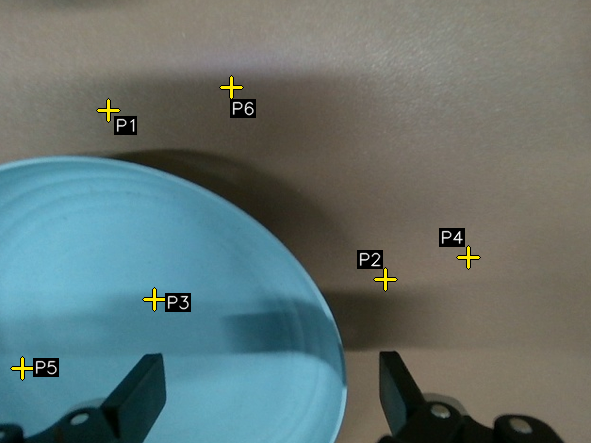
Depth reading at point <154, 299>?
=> 17.0cm
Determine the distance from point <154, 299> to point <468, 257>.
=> 14.4cm
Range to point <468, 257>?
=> 15.8cm
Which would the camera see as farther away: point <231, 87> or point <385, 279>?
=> Point <385, 279>
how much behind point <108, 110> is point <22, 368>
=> 4.0cm
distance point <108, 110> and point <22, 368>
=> 14.2cm
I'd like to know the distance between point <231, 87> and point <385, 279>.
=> 10.4cm
